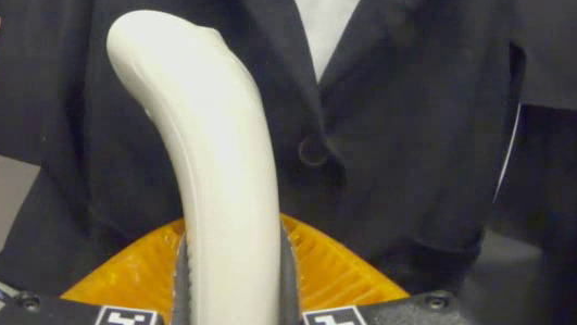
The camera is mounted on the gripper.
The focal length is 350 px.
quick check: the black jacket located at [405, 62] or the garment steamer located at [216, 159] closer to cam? the garment steamer
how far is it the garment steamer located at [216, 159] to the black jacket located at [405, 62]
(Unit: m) roughly 0.195 m
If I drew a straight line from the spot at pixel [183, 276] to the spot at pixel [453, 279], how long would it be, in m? roughly 0.298 m
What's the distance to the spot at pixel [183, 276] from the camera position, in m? roughly 0.103 m
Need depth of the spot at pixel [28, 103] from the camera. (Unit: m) roughly 0.632 m
